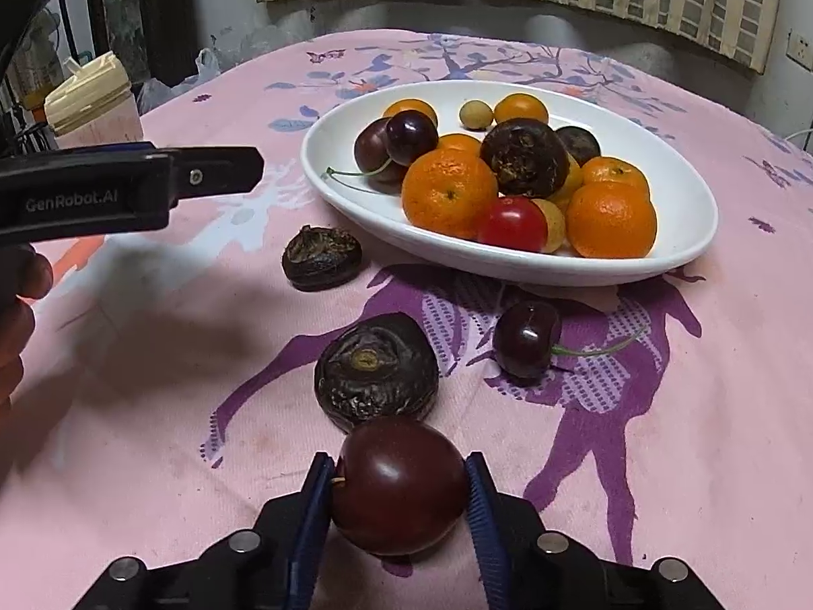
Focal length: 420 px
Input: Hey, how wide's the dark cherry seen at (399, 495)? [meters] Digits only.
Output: 0.037
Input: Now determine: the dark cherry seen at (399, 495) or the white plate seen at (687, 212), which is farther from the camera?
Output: white plate
